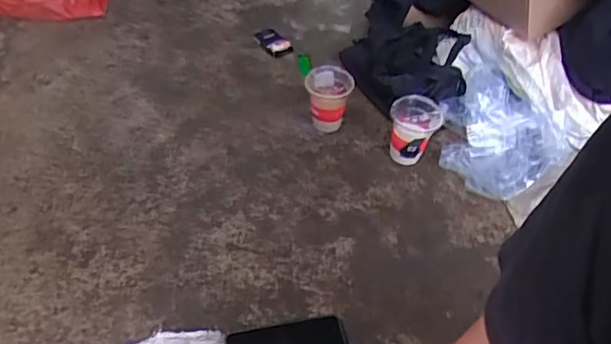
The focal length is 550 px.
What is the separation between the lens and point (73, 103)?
1.143m

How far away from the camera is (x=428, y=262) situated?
3.060 ft

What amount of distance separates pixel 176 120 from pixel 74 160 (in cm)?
21.0

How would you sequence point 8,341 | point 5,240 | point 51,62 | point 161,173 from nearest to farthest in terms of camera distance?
1. point 8,341
2. point 5,240
3. point 161,173
4. point 51,62

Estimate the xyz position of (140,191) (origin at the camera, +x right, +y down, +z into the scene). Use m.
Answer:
(-0.299, 0.036, 1.000)

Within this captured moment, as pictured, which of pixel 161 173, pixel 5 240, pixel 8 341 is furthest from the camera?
pixel 161 173

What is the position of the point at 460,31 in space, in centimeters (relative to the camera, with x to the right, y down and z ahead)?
(35.8, -32.6, 127.3)

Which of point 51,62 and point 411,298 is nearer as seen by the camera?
point 411,298

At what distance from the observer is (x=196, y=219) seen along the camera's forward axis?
963 mm

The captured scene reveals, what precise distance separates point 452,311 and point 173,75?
79.5 centimetres

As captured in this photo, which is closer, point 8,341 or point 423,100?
point 8,341

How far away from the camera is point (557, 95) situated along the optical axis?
3.563 ft

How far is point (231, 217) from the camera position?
965mm

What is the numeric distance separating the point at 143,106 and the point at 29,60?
0.951 feet

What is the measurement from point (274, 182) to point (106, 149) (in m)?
0.331

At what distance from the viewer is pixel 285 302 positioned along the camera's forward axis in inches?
33.47

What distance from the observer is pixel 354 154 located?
3.611ft

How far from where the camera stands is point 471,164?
109.6cm

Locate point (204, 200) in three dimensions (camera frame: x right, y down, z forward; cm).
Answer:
(-18.0, 5.1, 98.8)

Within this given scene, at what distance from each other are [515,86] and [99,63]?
0.903 meters

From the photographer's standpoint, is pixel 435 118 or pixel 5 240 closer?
pixel 5 240

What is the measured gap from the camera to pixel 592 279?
305 millimetres

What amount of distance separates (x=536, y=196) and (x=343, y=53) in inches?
22.63
